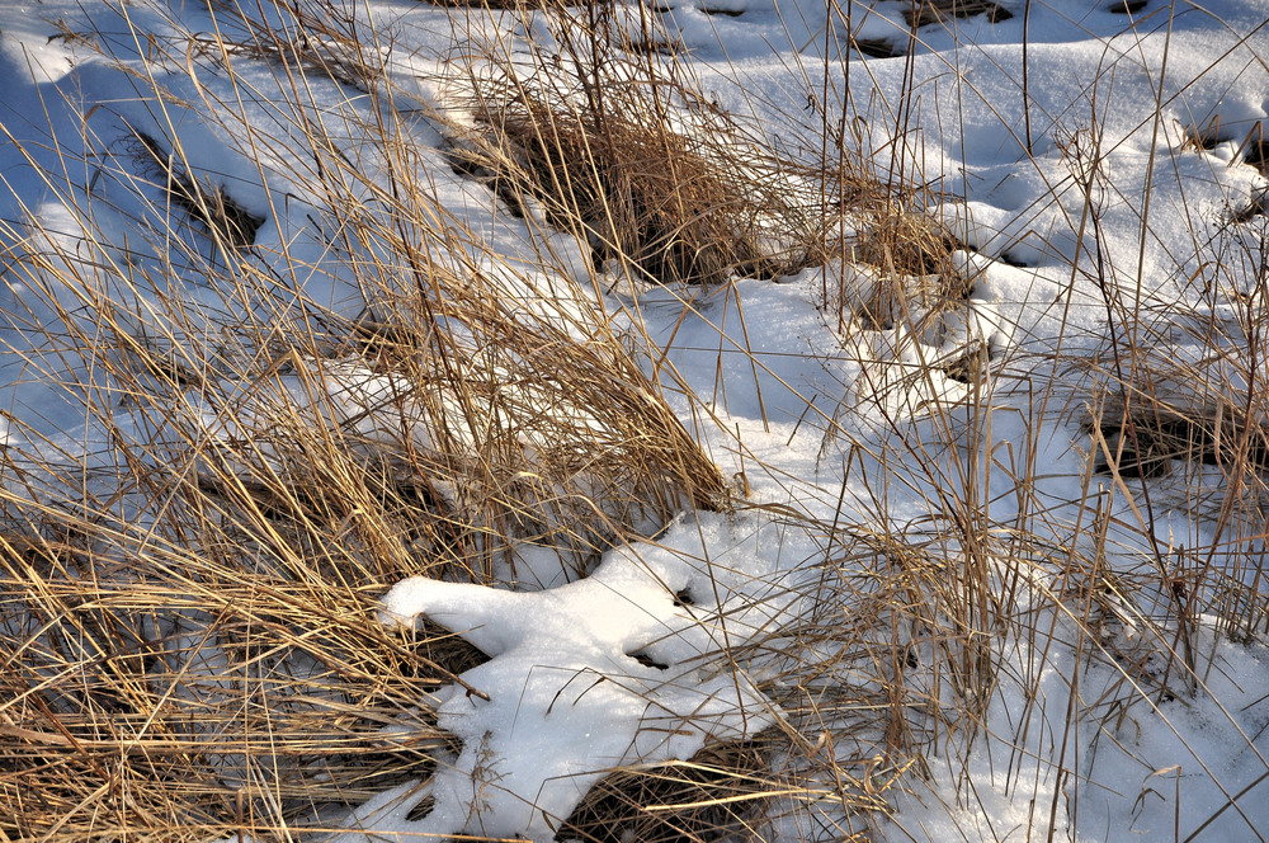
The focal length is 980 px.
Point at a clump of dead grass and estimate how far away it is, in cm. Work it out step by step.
Location: (641, 164)
Opposite edges: (466, 80), (824, 255)
Span in pixels = √((824 − 466)² + (255 − 80)²) = 398 px
Real span ≈ 70.0 cm
Depth = focal length × real span / span in pixels = 980 × 70.0 / 398 = 172.4 cm
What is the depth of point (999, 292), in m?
1.613
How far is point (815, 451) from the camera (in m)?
1.421
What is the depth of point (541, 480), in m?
1.294
